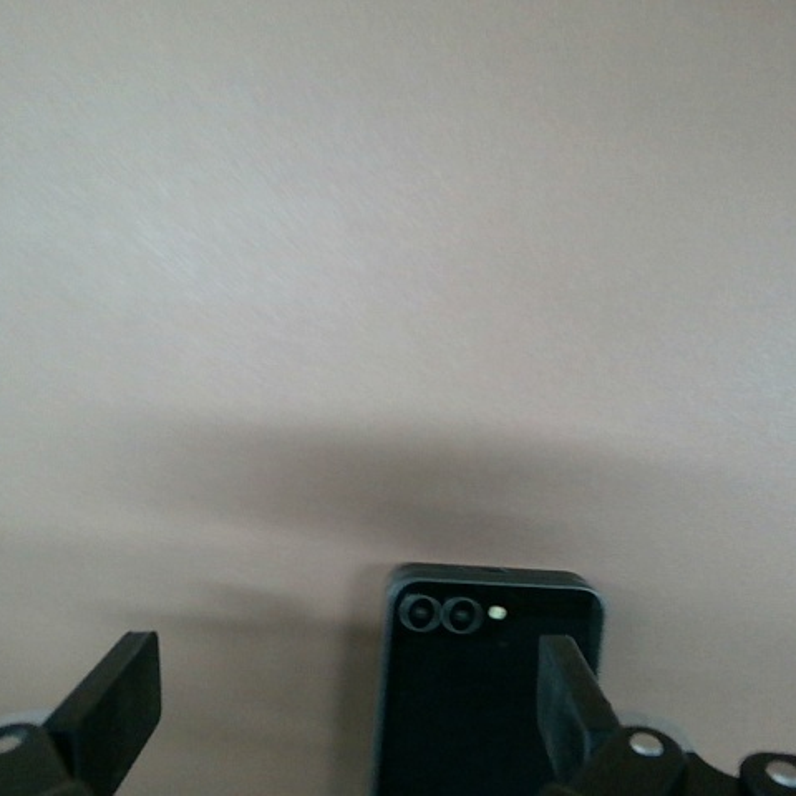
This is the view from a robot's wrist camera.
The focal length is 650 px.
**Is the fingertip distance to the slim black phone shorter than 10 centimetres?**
Yes

